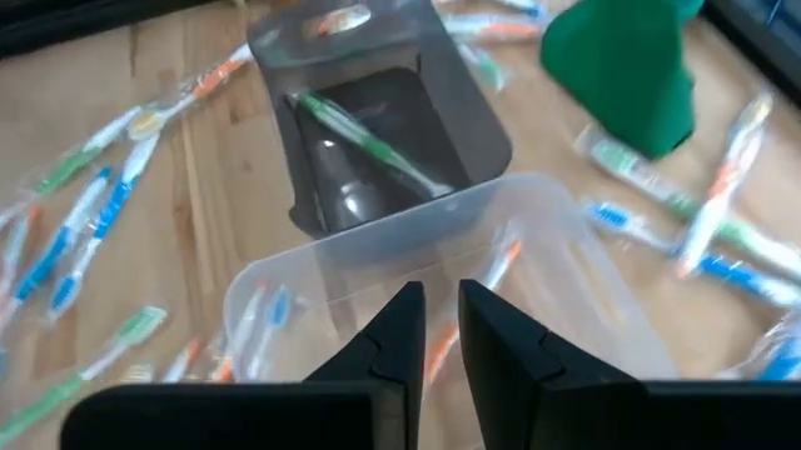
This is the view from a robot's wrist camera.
Operator: How far forward along the gripper's pointing direction does the blue-and-white toothbrush located at (68,288) sit relative to the gripper's fingertips?
Robot: 16.7 centimetres
Operator: You're trying to reach the blue-and-white toothbrush located at (68,288). Move left or right?
Robot: left
